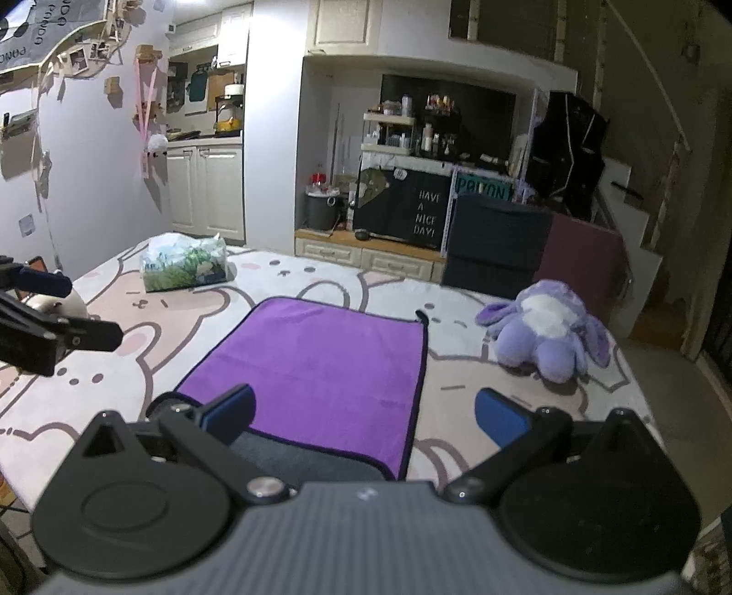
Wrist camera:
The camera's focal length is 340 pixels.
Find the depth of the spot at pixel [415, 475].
About 32.9 centimeters
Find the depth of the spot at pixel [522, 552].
About 3.8 centimeters
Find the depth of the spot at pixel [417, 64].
About 171.7 centimeters
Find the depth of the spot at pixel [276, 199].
About 227.7 centimeters
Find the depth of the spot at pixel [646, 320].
About 193.0 centimeters
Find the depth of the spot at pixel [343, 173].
About 253.3 centimeters
